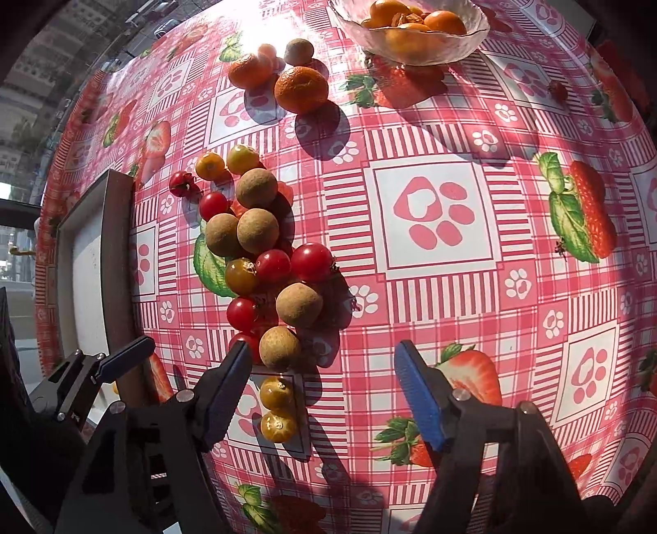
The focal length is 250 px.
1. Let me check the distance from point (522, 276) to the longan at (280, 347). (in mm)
Point (522, 276) and the longan at (280, 347) sit about 143 mm from each other.
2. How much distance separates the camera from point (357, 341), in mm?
The picture puts point (357, 341) at a depth of 137 mm.
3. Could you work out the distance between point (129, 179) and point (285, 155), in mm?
The distance separating point (129, 179) and point (285, 155) is roughly 183 mm.
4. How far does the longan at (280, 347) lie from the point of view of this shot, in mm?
The scene depth at the longan at (280, 347) is 126 mm.
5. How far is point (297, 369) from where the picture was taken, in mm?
Relative to the camera, point (297, 369) sits at a depth of 146 mm.
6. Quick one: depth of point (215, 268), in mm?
In camera coordinates, point (215, 268) has a depth of 163 mm.
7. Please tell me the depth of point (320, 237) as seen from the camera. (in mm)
The camera is separated from point (320, 237) by 144 mm.
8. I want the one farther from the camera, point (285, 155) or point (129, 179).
Of point (285, 155) and point (129, 179), the camera is farther from point (129, 179).
